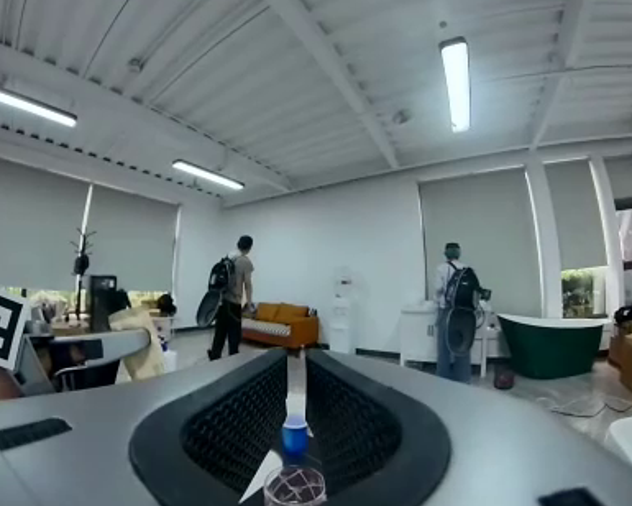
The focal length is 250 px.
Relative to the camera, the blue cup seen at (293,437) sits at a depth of 485 mm.
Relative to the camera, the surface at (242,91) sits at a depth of 1973 mm.
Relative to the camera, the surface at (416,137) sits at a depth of 2858 mm.
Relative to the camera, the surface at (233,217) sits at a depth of 5068 mm.
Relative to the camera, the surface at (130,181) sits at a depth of 3463 mm.
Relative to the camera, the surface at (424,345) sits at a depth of 2693 mm.
